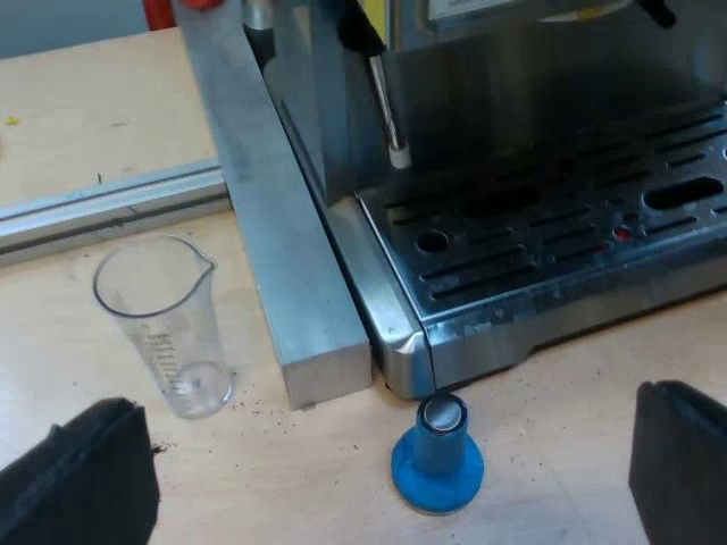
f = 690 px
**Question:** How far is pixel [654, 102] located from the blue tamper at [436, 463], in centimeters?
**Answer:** 30.3 centimeters.

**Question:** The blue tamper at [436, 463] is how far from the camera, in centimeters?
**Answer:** 34.4 centimeters.

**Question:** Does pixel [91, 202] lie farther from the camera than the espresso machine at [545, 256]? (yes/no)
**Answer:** Yes.

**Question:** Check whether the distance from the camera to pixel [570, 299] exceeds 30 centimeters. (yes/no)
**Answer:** Yes.

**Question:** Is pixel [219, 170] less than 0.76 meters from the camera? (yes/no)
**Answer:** Yes.

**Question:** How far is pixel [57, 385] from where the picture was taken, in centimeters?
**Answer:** 42.0 centimeters.

